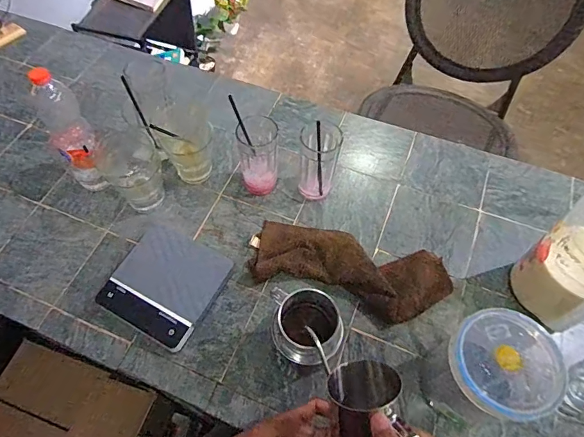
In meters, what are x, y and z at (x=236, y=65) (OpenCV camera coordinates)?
(-0.350, -0.950, 2.513)

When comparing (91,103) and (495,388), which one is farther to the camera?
(91,103)

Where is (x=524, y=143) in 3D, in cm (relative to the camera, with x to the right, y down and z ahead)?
(129.4, -41.8, 233.6)

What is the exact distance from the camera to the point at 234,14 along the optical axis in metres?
2.590

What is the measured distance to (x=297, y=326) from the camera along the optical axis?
54.6cm

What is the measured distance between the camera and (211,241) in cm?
70.2

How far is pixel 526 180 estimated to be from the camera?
0.786 m

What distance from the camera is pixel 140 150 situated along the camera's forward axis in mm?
727

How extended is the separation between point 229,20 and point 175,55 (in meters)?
0.942

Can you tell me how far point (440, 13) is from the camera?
3.715 feet

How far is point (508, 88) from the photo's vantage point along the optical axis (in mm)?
1207

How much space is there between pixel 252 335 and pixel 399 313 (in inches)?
9.05

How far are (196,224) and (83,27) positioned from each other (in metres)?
1.140

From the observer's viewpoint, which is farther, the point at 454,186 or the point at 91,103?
the point at 91,103

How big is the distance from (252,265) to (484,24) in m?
0.927

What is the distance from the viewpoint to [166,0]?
1.596 m

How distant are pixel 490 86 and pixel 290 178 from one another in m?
0.797

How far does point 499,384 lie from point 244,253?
0.407 metres

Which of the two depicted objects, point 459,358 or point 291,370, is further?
point 291,370

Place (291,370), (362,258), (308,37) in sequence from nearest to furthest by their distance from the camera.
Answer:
1. (291,370)
2. (362,258)
3. (308,37)

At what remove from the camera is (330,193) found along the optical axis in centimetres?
76.4

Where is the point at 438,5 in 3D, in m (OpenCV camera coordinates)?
(0.391, -0.576, 1.121)

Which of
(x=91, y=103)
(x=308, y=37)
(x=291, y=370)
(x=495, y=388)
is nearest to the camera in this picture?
(x=495, y=388)
